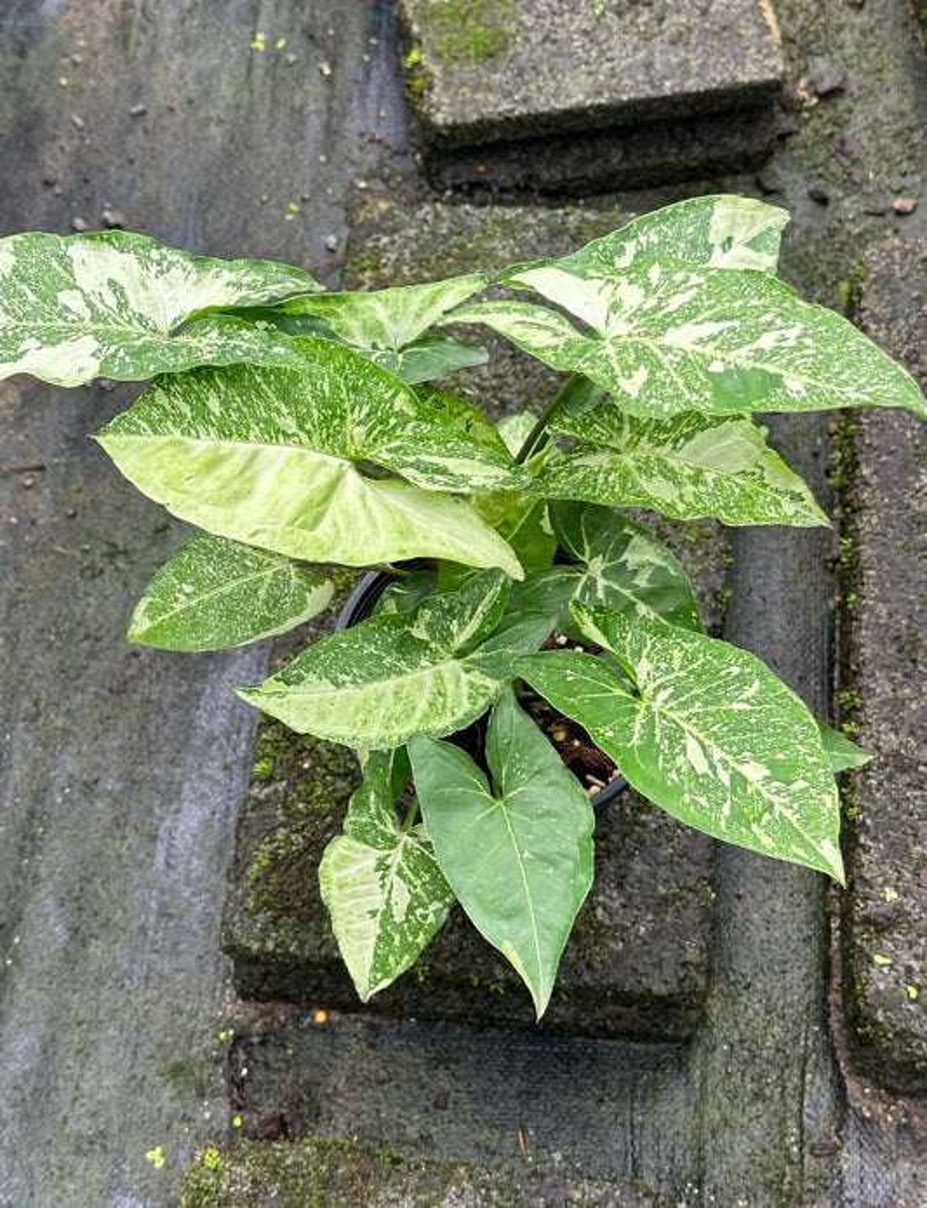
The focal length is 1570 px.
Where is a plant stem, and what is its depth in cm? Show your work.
Location: (550, 411)
Edge pixels: (515, 463), (583, 375)
Size in the image = √((583 - 515)² + (463 - 375)²) = 111 px
True size ≈ 4.0 cm
Distance = focal length × true size / size in the image = 1570 × 4.0 / 111 = 56.6 cm
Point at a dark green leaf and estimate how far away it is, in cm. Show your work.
Location: (510, 841)
Edge pixels: (500, 698), (545, 1008)
Size in the image = √((545 - 500)² + (1008 - 698)²) = 313 px
True size ≈ 10.2 cm
Distance = focal length × true size / size in the image = 1570 × 10.2 / 313 = 51.2 cm
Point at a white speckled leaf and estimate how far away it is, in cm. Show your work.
Location: (700, 342)
Edge pixels: (460, 310), (919, 387)
Size in the image = √((919 - 460)² + (387 - 310)²) = 465 px
True size ≈ 14.3 cm
Distance = focal length × true size / size in the image = 1570 × 14.3 / 465 = 48.3 cm
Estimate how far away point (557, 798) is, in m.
0.521
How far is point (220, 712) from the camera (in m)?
0.799
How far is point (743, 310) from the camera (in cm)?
48.6
